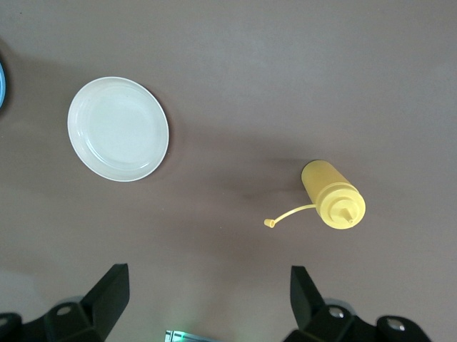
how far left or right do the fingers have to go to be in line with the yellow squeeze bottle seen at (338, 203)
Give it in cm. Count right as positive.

16.0

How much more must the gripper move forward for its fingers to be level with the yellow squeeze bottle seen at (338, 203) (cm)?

20.8

